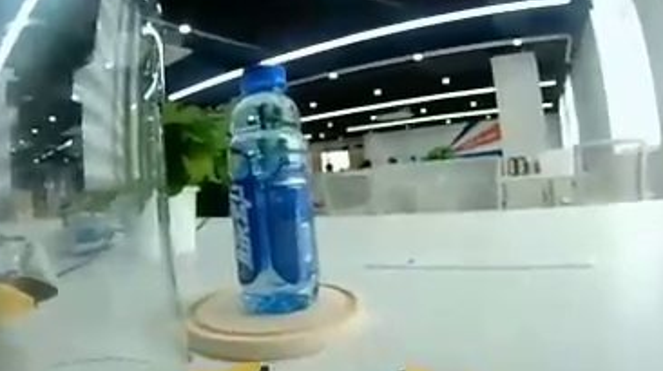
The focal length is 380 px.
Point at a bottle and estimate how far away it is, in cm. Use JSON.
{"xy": [272, 214], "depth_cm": 29.7}
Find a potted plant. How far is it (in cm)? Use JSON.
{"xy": [196, 138], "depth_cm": 63.9}
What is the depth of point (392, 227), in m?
0.88
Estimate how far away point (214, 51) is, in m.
4.31
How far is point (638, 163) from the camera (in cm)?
157.2
